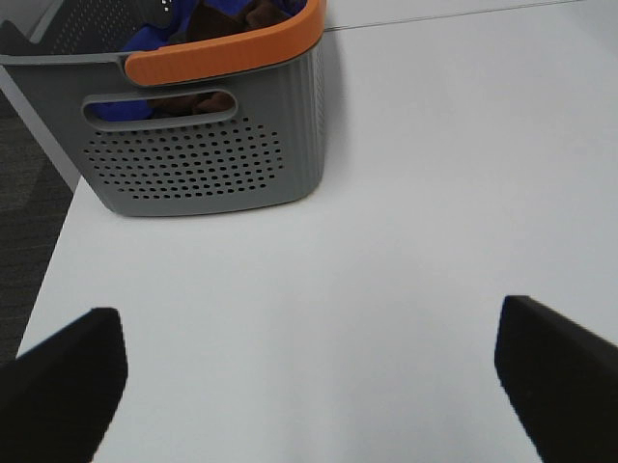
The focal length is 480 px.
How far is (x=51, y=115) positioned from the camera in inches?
15.07

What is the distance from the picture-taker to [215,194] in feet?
1.502

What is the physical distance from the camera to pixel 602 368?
0.084m

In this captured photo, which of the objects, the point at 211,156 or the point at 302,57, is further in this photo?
the point at 211,156

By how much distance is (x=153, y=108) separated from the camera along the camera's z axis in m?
0.413

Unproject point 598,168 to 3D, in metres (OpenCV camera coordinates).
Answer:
(0.287, -0.042, 0.475)

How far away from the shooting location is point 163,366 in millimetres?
387

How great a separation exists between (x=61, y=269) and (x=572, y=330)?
1.535 ft

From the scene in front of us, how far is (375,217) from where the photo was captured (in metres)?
0.464

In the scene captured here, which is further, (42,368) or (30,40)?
(30,40)

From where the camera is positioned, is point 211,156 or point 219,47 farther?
point 211,156

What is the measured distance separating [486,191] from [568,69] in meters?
0.235

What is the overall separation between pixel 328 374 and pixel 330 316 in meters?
0.049

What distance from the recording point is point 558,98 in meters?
0.549

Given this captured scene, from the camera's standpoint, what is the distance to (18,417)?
0.079 meters

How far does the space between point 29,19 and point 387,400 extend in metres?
0.545

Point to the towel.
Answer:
[263,13]

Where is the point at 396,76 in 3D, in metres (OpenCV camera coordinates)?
(0.114, -0.171, 0.611)
